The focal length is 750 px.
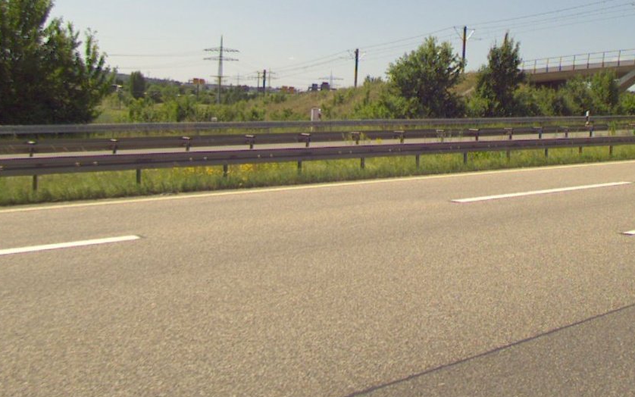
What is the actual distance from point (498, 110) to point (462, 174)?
34.0 metres

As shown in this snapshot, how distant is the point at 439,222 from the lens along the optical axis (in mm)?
10381

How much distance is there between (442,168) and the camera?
19567 mm

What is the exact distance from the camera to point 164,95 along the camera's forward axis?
39.4 meters

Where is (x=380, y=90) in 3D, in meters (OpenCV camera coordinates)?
(3.91, -6.37, 45.51)

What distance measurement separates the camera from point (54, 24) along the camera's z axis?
105 feet

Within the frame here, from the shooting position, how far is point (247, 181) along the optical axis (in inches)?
624

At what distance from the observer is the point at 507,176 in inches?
718

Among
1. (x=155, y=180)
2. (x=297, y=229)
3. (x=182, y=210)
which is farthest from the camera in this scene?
(x=155, y=180)

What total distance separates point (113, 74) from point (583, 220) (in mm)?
27975

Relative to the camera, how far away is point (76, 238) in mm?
9336

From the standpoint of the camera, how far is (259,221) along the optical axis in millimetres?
10736

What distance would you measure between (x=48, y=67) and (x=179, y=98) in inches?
256

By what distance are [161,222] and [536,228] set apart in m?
5.09

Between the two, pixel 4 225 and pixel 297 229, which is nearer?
pixel 297 229

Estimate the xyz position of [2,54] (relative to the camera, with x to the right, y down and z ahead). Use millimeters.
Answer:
(-12858, -5657, 30769)

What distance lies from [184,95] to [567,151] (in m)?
18.8

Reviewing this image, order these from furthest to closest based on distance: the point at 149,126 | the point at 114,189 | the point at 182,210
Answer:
1. the point at 149,126
2. the point at 114,189
3. the point at 182,210

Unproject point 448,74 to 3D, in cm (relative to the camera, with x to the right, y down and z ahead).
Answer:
(860, -778, 4839)

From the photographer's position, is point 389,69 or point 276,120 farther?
point 389,69

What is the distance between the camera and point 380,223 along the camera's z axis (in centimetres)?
1036

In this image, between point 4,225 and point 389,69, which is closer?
point 4,225

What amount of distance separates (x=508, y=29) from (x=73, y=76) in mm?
31773
